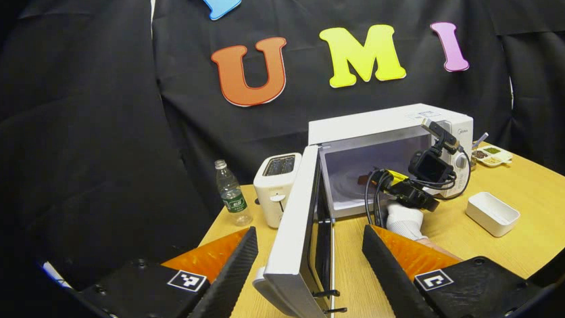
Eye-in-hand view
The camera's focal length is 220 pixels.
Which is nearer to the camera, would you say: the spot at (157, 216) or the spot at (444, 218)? the spot at (444, 218)
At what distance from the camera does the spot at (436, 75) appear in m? approx. 0.720 m
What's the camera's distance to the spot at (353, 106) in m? approx. 0.803 m
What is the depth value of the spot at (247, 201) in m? approx. 0.700 m
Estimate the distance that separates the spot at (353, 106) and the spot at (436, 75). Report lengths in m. approx. 0.454 m
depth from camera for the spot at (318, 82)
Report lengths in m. approx. 0.778 m
